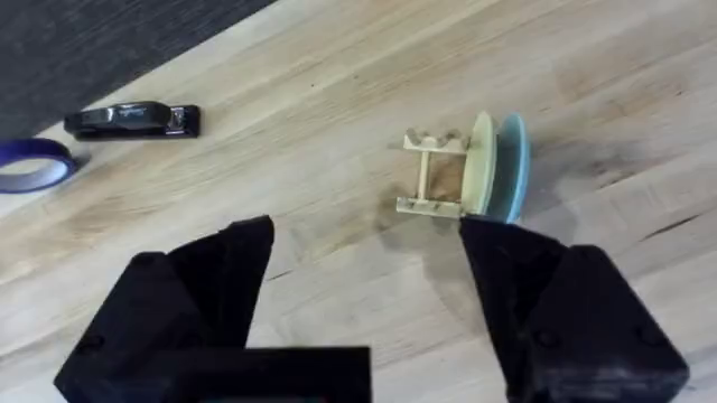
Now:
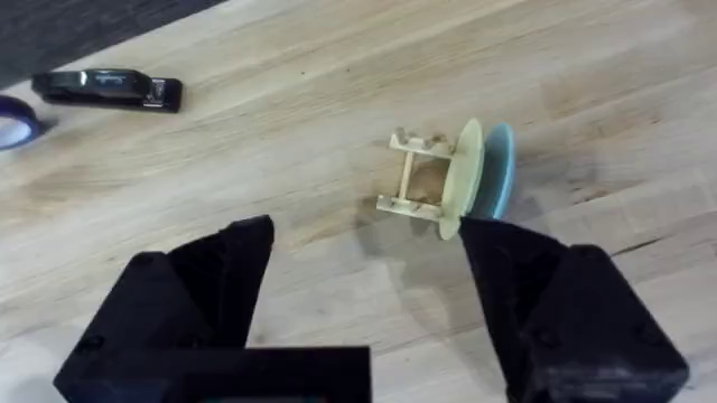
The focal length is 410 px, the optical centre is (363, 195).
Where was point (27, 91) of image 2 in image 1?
[61, 131]
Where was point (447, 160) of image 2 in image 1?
[463, 156]
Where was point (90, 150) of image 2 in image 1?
[121, 181]
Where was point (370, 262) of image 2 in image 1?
[396, 265]
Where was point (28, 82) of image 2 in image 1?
[61, 123]
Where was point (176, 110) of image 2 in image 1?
[196, 134]
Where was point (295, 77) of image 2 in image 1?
[305, 90]
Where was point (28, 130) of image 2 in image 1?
[65, 168]
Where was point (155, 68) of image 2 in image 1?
[173, 97]
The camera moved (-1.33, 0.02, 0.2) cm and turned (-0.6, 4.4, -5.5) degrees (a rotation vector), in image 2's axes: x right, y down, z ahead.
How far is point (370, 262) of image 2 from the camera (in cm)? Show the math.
Match in image 1: (396, 265)
Lens distortion: small
Corrected for the turn = (396, 265) rotated by (0.6, -4.4, 5.5) degrees = (358, 262)
Parallax in x = 358 - 370 = -12 px
Pixels from centre = 358 - 363 = -5 px
Depth = (focal length × move right - pixels from centre × move ahead) / parallax = (410 × (-1.33) - (-5) × 0.2) / (-12) = (-545.3 - (-1)) / (-12) = -544.3 / (-12) = 45.4 cm
